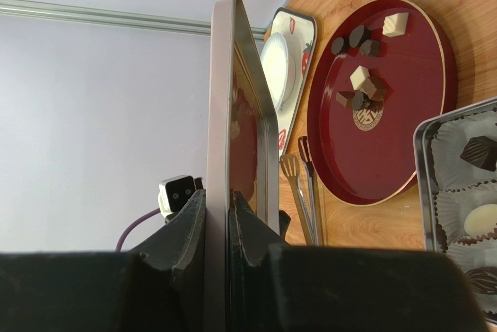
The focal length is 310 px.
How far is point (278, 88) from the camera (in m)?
0.76
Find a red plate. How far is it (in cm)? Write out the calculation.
Position in the image: (362, 156)
Endpoints: (330, 190), (424, 12)
Size in pixels = √((424 − 330)² + (190 − 12)²) = 201 px
Actual size ≈ 29.0 cm
Depth = focal length × actual size ÷ size in pixels = 310 × 29.0 ÷ 201 = 44.7 cm
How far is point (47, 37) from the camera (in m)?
0.88
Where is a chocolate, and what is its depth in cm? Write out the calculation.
Position in the image: (480, 152)
Endpoints: (476, 166), (490, 138)
Size in pixels = √((490 − 476)² + (166 − 138)²) = 31 px
Actual size ≈ 2.8 cm
Depth = focal length × actual size ÷ size in pixels = 310 × 2.8 ÷ 31 = 28.0 cm
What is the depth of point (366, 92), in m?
0.45
